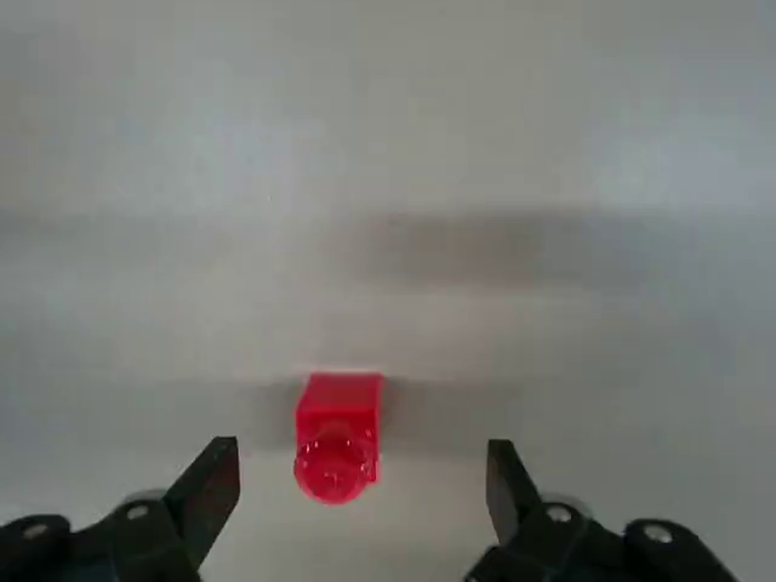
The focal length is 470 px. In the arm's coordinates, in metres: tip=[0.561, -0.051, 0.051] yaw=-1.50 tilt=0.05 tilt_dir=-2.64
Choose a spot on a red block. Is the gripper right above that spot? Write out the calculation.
Red block: at (337, 409)
Spot straight below the gripper: (365, 444)
Offset right in the picture ~ -0.011 m
Offset up in the picture ~ 0.008 m
Picture right, in the arm's axes = (cos(yaw), sin(yaw)) = (cos(-1.50), sin(-1.50)) = (0.071, -0.997)
Picture up, in the arm's axes = (-sin(yaw), cos(yaw)) = (0.997, 0.071)
Move = offset right * picture right + offset up * picture up = -0.011 * (0.071, -0.997) + 0.008 * (0.997, 0.071) = (0.007, 0.012) m
Goal = tip + move = (0.561, -0.051) + (0.007, 0.012) = (0.568, -0.039) m
Distance to move = sqrt(0.007**2 + 0.012**2) = 0.014 m
Lined up (within 0.02 m)? 0.014 < 0.02, so yes
